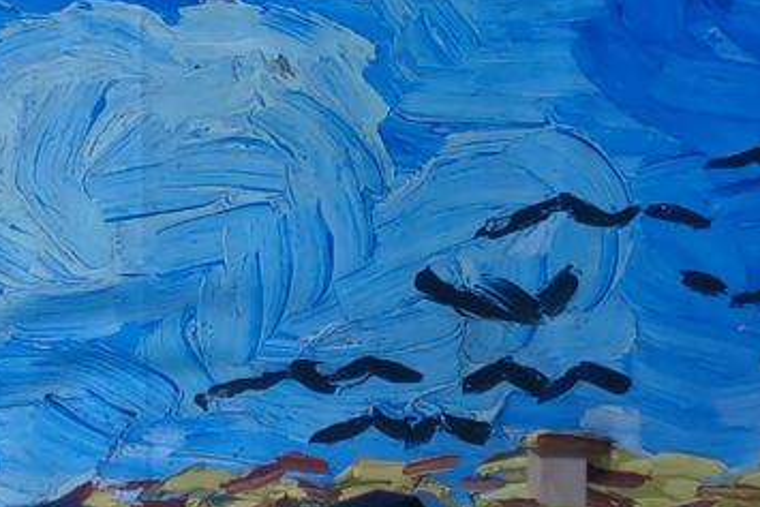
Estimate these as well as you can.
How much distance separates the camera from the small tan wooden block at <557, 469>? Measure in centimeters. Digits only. 41.4
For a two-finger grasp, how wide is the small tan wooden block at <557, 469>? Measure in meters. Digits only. 0.024
